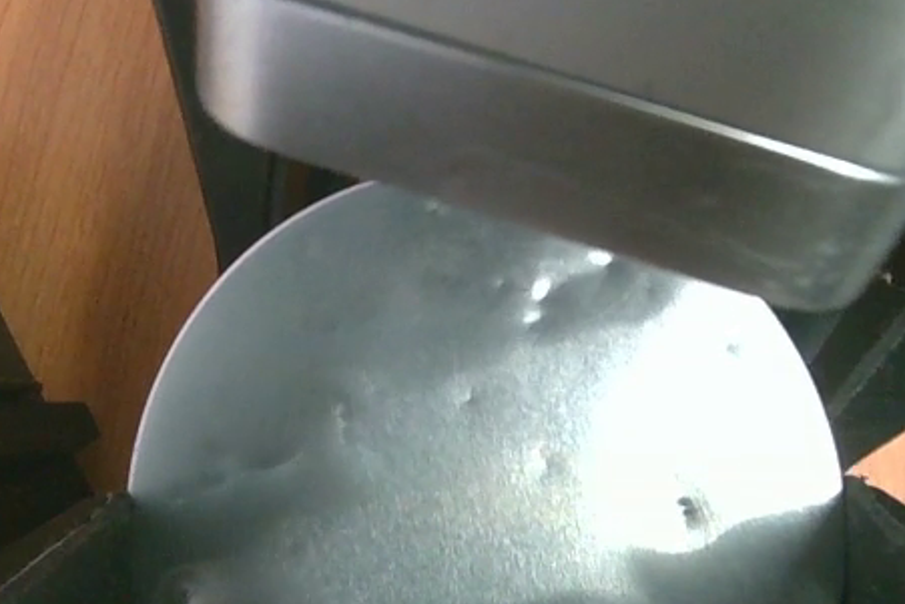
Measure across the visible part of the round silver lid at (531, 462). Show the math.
Real span: about 8.2 cm
Edges: (133, 462), (835, 462)
Span in the image = 835 - 133 = 702 px
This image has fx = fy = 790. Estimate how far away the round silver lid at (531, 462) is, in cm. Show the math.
Depth = focal length * real span / span in the image = 790 * 8.2 / 702 = 9.2 cm
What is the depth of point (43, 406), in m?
0.17
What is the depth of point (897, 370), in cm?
10.2
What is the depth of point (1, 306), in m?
0.20
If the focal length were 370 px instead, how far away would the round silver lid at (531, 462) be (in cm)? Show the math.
Depth = focal length * real span / span in the image = 370 * 8.2 / 702 = 4.3 cm
